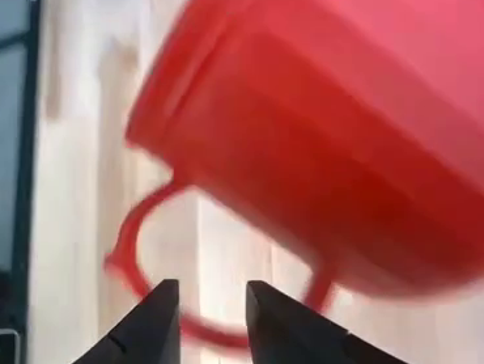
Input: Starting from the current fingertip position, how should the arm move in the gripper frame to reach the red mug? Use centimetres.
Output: right 2.7 centimeters / up 4.7 centimeters / back 1.3 centimeters
